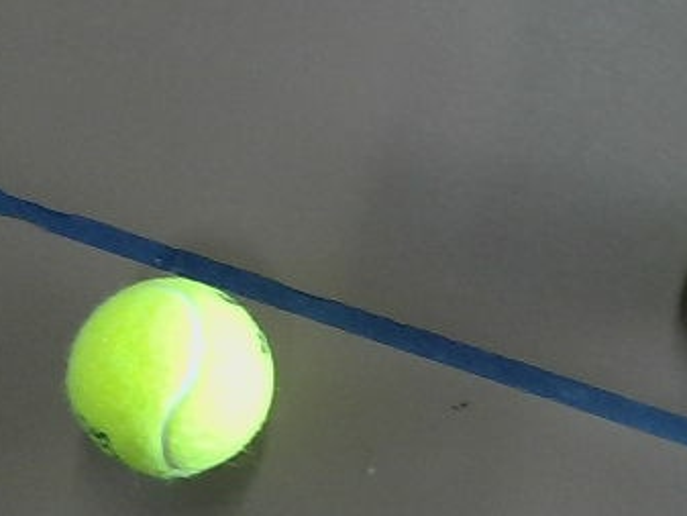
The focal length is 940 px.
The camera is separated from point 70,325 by 37.9 centimeters.
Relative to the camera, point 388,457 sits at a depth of 35.1 centimeters.
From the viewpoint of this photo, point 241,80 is 38.3 centimeters away.
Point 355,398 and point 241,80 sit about 13.4 centimeters from each other.
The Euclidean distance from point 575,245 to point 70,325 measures 19.8 centimeters.
